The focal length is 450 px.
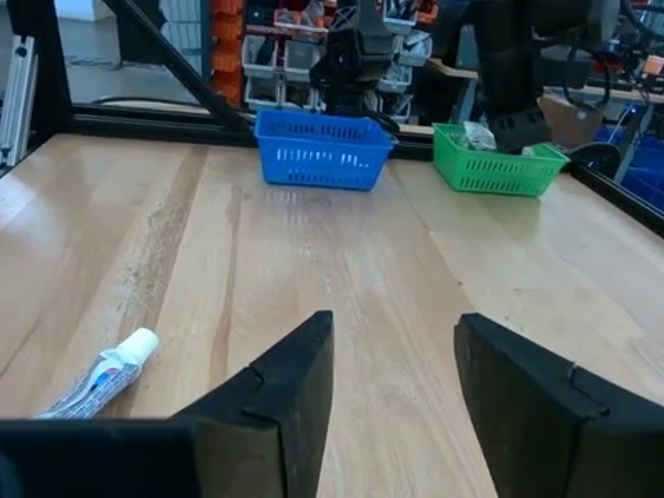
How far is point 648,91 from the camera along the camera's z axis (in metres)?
2.183

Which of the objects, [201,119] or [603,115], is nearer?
[201,119]

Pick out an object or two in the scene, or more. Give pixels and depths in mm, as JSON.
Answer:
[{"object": "tube", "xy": [105, 381], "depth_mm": 230}]

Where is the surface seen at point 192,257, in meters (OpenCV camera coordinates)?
(-0.110, 0.007, 0.366)

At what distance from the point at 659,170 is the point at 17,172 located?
3.770 metres

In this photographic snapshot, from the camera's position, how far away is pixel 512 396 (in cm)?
7.6

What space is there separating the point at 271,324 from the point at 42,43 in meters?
0.432

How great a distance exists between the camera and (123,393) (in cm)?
24.7

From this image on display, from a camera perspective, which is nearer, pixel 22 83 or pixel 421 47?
pixel 22 83

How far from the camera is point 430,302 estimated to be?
1.152 ft

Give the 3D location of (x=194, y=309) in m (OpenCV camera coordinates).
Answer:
(-0.093, 0.041, 0.313)

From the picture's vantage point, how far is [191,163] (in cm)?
52.6

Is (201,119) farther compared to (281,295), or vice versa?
(201,119)

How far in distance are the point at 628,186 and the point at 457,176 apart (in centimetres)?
286.4

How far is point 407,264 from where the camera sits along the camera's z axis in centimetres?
39.4

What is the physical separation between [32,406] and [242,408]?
22.9 cm

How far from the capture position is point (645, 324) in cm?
35.9

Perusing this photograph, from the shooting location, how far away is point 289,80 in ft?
6.848
